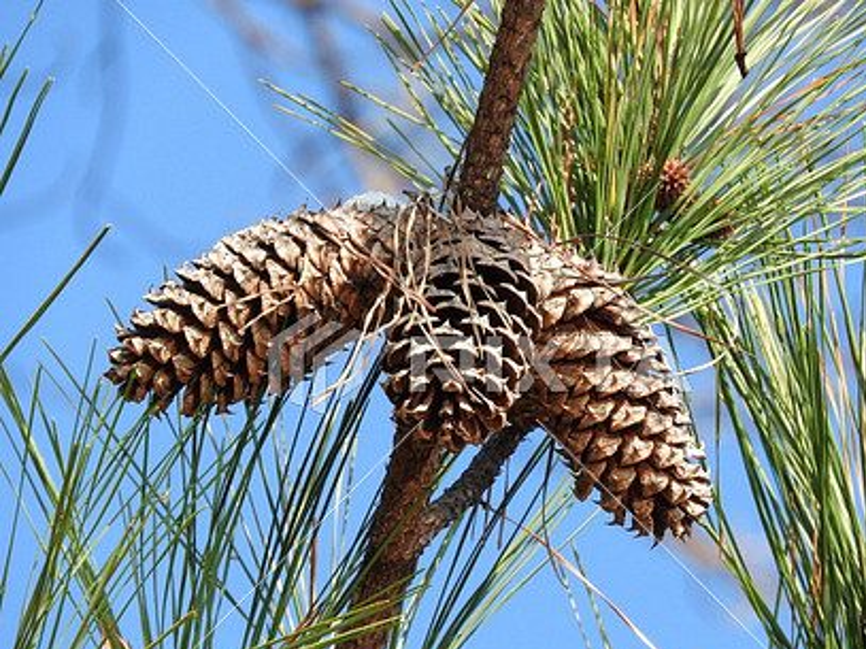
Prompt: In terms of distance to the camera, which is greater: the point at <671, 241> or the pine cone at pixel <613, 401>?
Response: the point at <671, 241>

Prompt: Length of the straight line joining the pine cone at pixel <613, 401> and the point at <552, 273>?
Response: 6.3 cm

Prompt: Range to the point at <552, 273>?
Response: 93.7 cm

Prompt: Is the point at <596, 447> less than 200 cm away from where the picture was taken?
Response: yes

